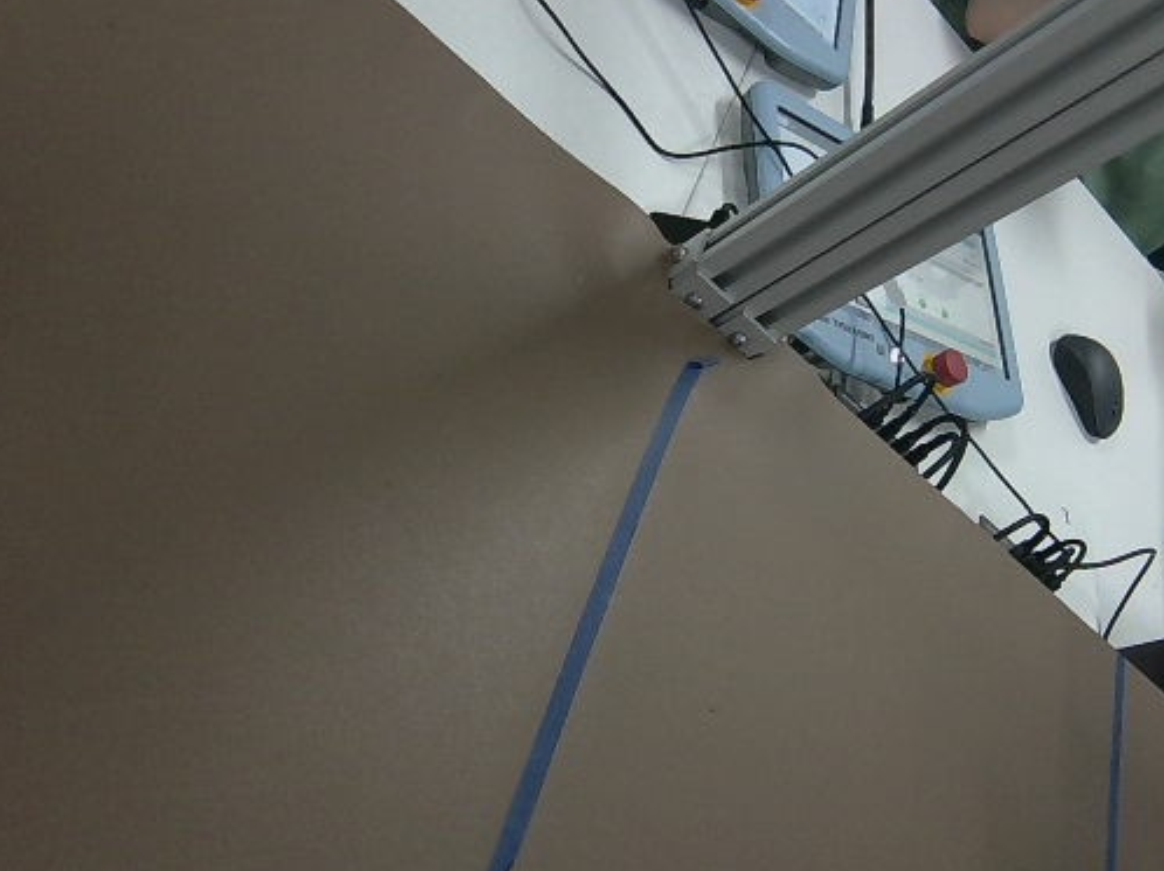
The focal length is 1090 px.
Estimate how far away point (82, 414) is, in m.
0.35
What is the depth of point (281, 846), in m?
0.35
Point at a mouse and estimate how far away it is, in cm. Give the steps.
Position in the image: (1088, 370)
Edges: (1069, 335), (1116, 429)
Apparent size = sqrt((1116 - 1069)^2 + (429 - 335)^2) = 105 px
True size ≈ 10.4 cm
Depth = focal length * true size / apparent size = 1090 * 10.4 / 105 = 108.0 cm
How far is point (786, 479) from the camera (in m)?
0.58
